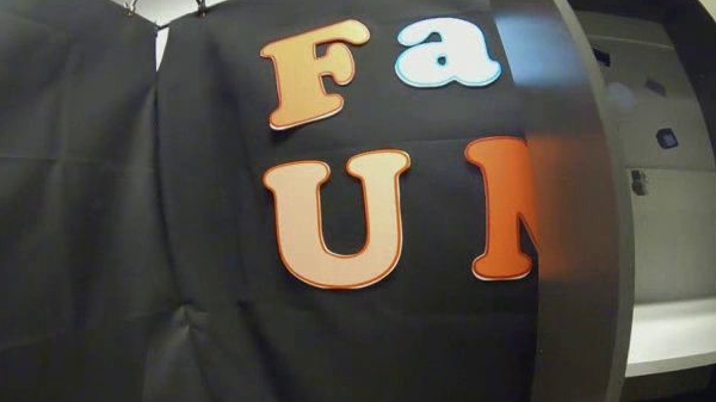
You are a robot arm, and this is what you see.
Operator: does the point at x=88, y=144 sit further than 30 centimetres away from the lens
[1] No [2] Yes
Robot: 2
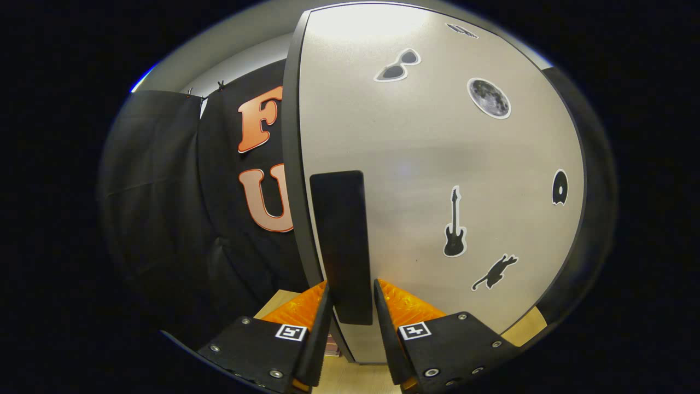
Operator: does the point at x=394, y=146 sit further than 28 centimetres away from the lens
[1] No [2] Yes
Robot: 1
